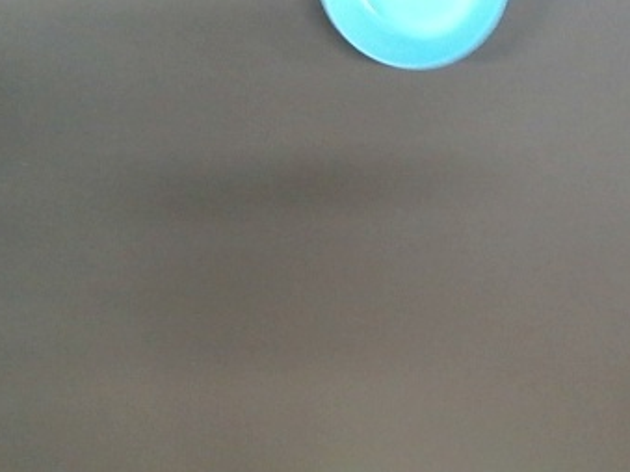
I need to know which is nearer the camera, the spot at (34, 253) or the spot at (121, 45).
the spot at (121, 45)
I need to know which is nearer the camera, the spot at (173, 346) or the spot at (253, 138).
the spot at (253, 138)
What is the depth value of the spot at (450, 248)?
about 56.4cm
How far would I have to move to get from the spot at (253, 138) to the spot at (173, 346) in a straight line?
about 21.1cm
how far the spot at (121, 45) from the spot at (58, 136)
about 9.4cm
